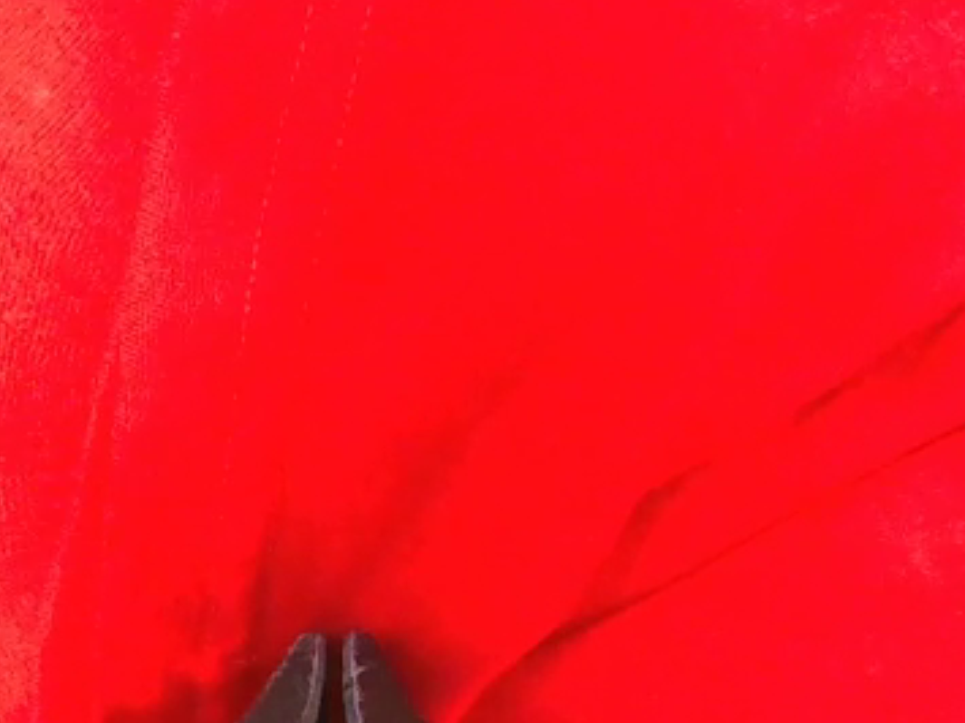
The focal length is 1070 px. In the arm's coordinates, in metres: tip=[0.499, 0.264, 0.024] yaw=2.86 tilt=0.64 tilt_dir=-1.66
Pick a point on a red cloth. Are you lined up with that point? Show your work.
Red cloth: pixel (44, 284)
Spot straight below the gripper: (333, 657)
Error right in the image ≈ -0.038 m
Error up in the image ≈ 0.052 m
Image right, in the arm's axes = (cos(yaw), sin(yaw)) = (cos(2.86), sin(2.86)) = (-0.961, 0.278)
Image up, in the arm's axes = (-sin(yaw), cos(yaw)) = (-0.278, -0.961)
Move = error right · image right + error up · image up = -0.038 · (-0.961, 0.278) + 0.052 · (-0.278, -0.961) = (0.022, -0.061) m
New position = tip + move = (0.499, 0.264) + (0.022, -0.061) = (0.521, 0.203) m
Length of the move = √(0.022² + (-0.061)²) = 0.065 m
Lined up (within 0.02 m)? 0.065 ≥ 0.02, so no
